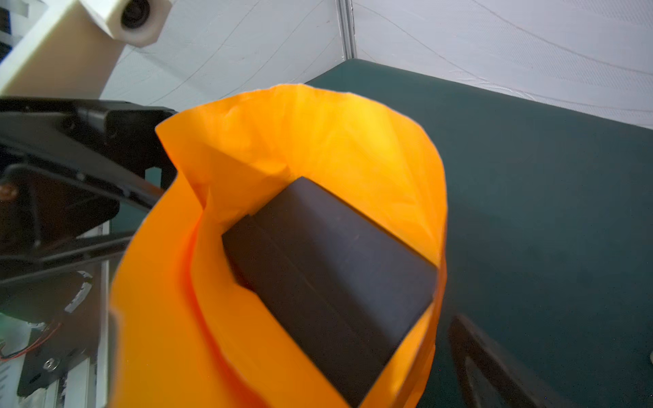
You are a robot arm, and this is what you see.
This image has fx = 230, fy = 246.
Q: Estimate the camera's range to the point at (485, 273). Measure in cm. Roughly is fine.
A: The depth is 25 centimeters.
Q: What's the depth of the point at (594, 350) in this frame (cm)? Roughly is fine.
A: It's roughly 19 centimeters from the lens.
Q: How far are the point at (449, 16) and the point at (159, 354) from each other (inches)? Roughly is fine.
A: Around 25 inches, point to point.
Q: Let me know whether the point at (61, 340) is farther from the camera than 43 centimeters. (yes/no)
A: No
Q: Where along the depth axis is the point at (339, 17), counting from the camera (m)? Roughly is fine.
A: 0.67 meters from the camera.
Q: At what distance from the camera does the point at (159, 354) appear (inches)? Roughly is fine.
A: Looks like 3 inches.
